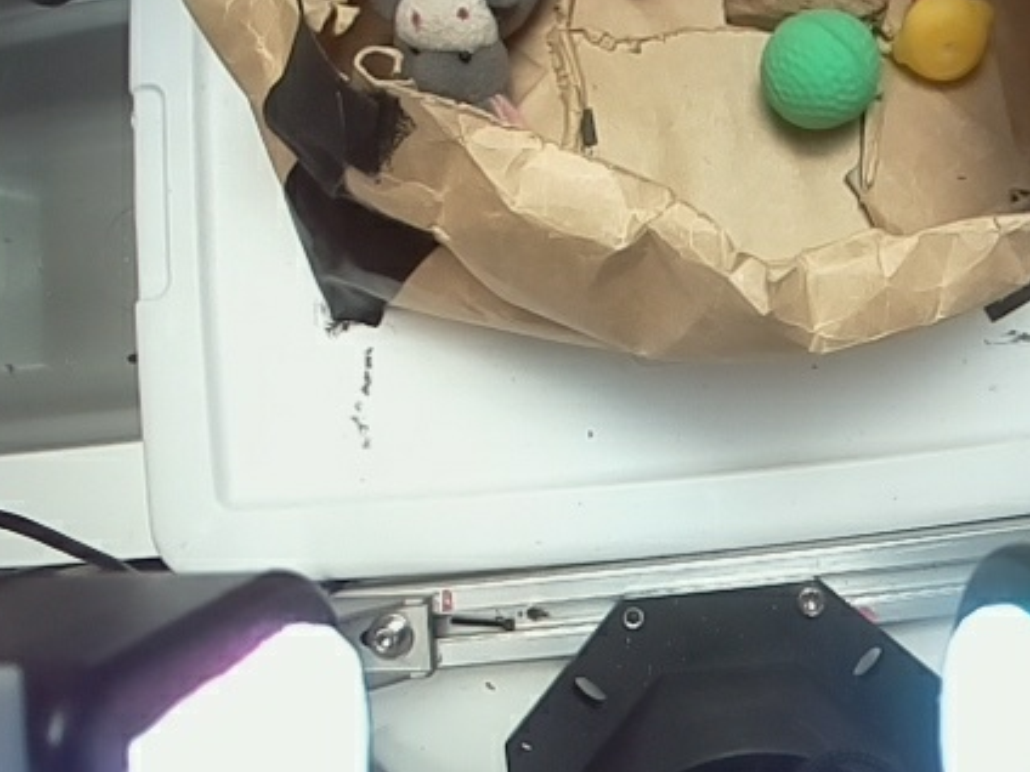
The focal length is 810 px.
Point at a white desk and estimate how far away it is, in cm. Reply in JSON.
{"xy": [688, 433], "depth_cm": 28.5}
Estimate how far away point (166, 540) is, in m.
0.283
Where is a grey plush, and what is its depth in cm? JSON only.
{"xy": [460, 3], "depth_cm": 25.8}
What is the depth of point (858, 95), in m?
0.271
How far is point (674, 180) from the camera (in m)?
0.295
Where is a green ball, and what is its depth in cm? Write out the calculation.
Position in the image: (824, 71)
Endpoints: (761, 70), (880, 70)
Size in pixels = 880 − 761 = 119 px
Physical size ≈ 4.0 cm
Distance = focal length × physical size ÷ size in pixels = 810 × 4.0 ÷ 119 = 27.2 cm
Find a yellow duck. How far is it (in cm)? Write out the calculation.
Position in the image: (943, 30)
Endpoints: (902, 24), (985, 50)
Size in pixels = √((985 − 902)² + (50 − 24)²) = 87 px
Physical size ≈ 3.0 cm
Distance = focal length × physical size ÷ size in pixels = 810 × 3.0 ÷ 87 = 27.9 cm
